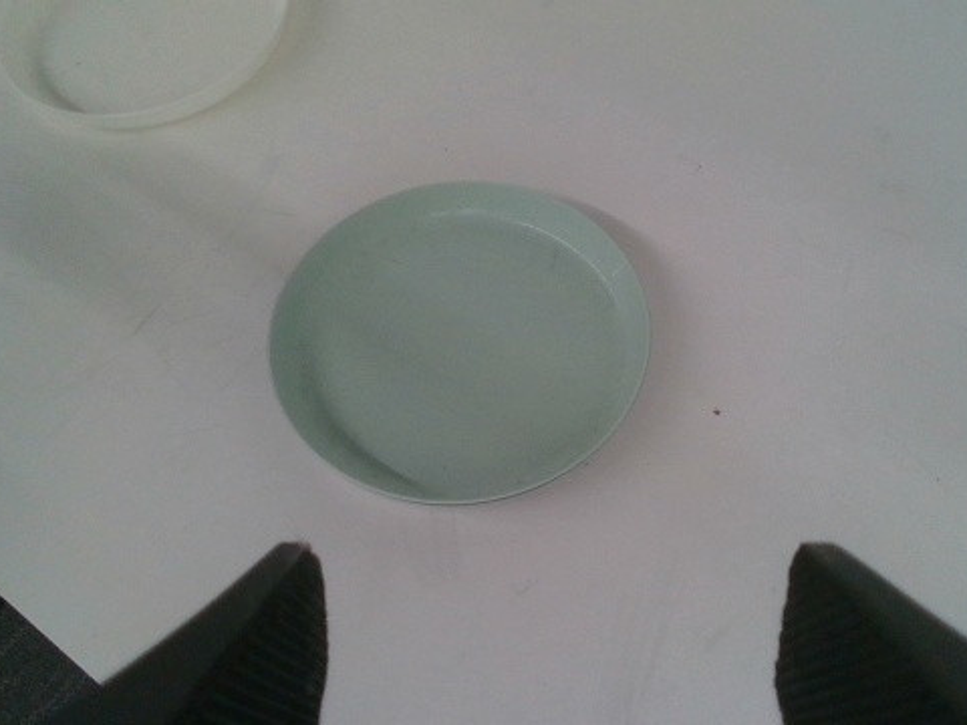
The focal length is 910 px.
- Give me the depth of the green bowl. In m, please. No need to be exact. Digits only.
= 0.45
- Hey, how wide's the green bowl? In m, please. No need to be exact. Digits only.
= 0.18
